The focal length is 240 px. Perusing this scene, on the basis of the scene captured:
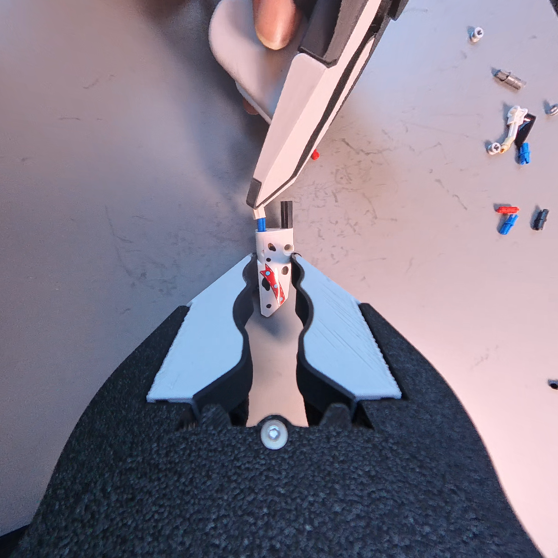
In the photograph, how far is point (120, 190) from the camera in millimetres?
143

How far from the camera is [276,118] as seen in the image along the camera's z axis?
10.2 centimetres

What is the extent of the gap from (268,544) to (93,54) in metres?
0.230

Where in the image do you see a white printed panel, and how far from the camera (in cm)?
(274, 273), 14.6 cm

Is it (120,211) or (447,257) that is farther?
(447,257)

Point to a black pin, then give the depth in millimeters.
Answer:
[286, 213], 145 millimeters

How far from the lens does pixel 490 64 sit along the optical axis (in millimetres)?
183

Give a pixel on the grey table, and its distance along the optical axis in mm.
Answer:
(84, 149), 140 mm

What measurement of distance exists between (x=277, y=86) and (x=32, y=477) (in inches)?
9.53

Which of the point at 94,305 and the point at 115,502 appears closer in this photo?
the point at 115,502

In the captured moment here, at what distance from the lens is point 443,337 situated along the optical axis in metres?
0.176

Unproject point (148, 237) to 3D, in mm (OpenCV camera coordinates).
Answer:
(-80, -26, 146)

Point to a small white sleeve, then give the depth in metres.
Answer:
[258, 213], 0.137 metres

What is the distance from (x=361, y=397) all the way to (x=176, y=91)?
190 mm

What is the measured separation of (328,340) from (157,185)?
13.7 centimetres

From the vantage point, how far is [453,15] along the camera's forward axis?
0.584 feet

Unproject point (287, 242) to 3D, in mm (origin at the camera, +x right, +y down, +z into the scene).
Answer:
(5, -23, 147)

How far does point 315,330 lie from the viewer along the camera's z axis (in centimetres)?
8.3

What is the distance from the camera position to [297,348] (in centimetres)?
15.9

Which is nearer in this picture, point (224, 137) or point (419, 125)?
point (224, 137)

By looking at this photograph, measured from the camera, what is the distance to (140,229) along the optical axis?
145 millimetres
